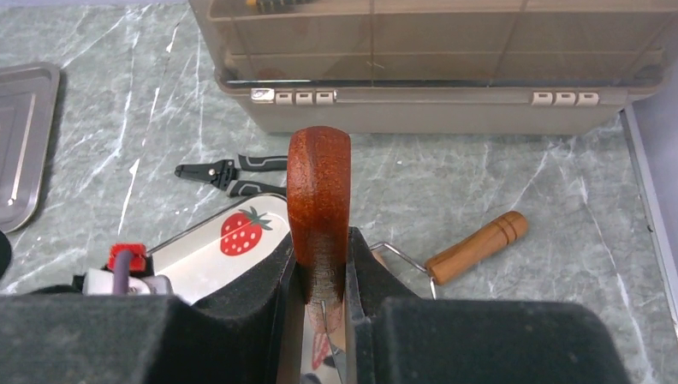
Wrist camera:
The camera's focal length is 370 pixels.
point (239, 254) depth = 419mm
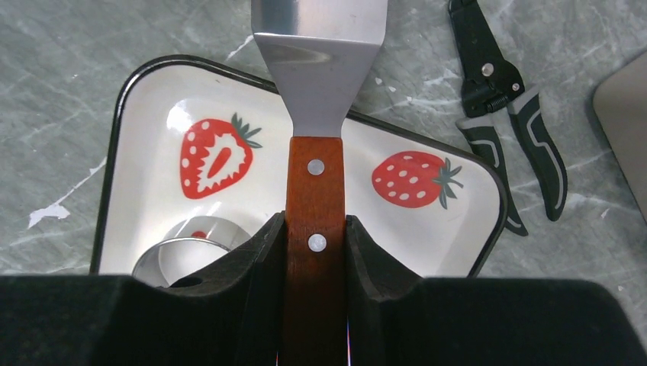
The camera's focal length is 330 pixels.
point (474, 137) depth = 223mm
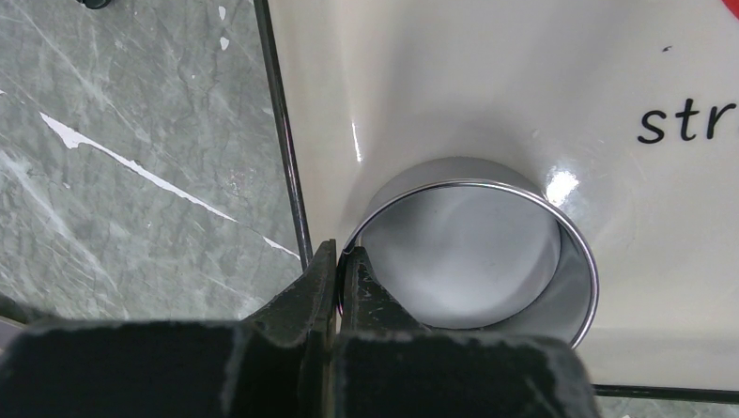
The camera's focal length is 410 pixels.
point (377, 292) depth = 97mm
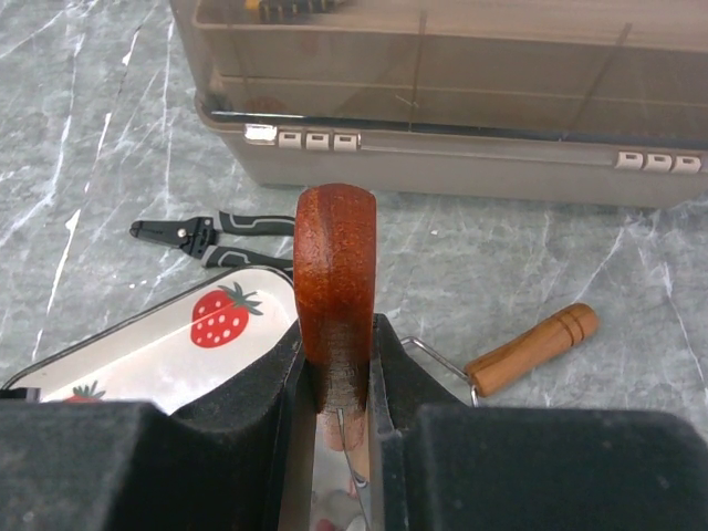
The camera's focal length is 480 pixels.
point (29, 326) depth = 416mm
